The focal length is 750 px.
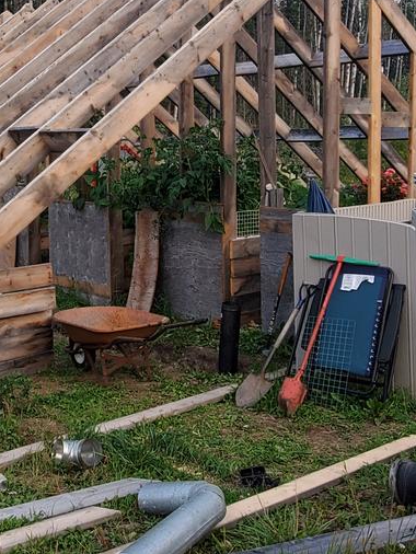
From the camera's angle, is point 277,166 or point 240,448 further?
point 277,166

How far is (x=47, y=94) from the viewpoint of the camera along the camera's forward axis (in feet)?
20.2

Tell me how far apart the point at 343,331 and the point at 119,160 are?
13.0 feet

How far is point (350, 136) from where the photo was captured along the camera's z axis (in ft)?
27.8

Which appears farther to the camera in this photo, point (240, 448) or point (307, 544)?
point (240, 448)

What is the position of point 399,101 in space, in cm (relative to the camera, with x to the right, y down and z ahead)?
(209, -194, 830)

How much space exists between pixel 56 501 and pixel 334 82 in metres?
4.93

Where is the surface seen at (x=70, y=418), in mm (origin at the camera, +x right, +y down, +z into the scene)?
(-1009, 1035, 5517)

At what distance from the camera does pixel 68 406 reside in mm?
5791

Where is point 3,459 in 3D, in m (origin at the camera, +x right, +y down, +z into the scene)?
(-1.27, 1.13, 4.66)

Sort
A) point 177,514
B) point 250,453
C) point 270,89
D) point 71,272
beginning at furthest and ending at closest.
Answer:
point 71,272, point 270,89, point 250,453, point 177,514

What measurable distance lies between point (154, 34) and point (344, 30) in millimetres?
2653

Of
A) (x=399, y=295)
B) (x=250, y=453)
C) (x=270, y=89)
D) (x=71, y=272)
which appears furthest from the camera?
(x=71, y=272)

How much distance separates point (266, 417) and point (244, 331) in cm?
200

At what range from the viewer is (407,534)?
11.9 feet

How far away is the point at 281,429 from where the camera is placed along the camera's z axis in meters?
5.39

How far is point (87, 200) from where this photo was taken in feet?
29.2

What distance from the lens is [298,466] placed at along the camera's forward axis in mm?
4732

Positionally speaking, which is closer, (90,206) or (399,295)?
(399,295)

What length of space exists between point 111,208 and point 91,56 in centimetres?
214

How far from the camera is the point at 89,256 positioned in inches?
354

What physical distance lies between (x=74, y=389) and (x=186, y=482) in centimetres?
249

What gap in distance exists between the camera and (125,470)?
4541 mm
